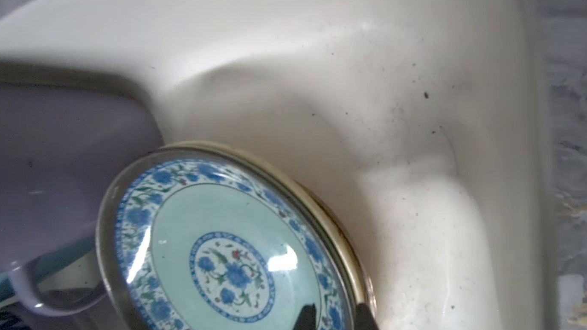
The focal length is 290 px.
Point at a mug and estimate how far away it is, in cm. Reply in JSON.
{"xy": [38, 146], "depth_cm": 13.3}
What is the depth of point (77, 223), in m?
0.153
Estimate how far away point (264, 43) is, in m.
0.146
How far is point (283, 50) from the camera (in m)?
0.143
